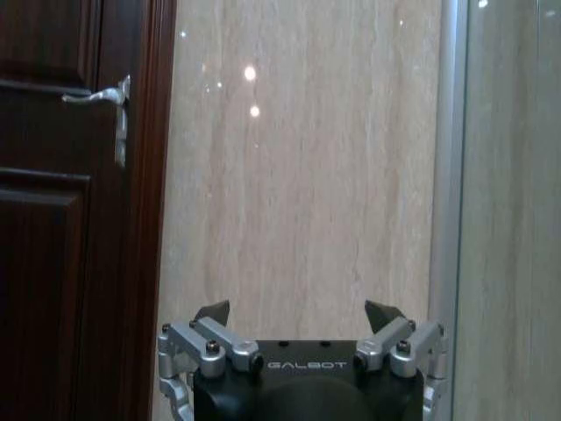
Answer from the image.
**Question:** how far is the spot at <140, 122> from the spot at <365, 177> in real life
Use a full sentence.
**Answer:** A straight line from the spot at <365, 177> to the spot at <140, 122> would be 41.9cm long.

**Question:** distance from camera to the spot at <410, 385>? Use a full sentence.
**Answer:** The estimated depth of the spot at <410, 385> from the camera is 12.3cm.

**Question:** Give me the range from the camera to the spot at <474, 31>. Use a full sentence.
**Answer:** The spot at <474, 31> appears at a camera distance of 53.6cm.

